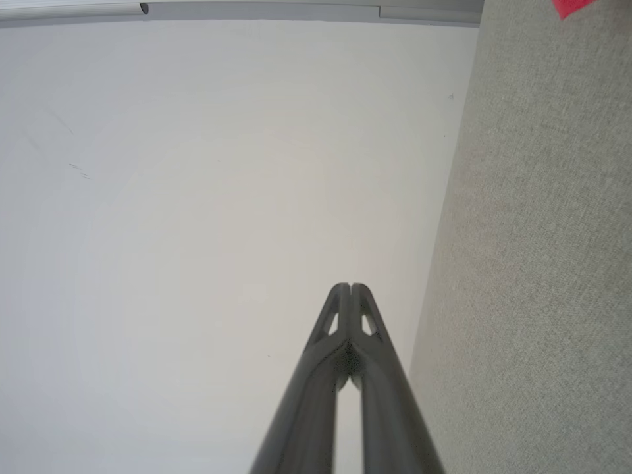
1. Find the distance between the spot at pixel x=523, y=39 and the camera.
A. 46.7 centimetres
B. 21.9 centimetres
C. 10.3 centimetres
B
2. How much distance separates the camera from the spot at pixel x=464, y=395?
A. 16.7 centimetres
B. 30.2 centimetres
B
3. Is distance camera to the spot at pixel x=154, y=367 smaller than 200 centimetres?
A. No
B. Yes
B
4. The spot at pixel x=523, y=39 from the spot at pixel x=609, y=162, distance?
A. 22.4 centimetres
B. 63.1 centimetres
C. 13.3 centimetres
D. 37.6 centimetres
C
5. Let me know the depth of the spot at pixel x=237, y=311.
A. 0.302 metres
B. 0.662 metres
B
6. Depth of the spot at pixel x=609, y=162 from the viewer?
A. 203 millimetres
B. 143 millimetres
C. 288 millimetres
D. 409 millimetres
B
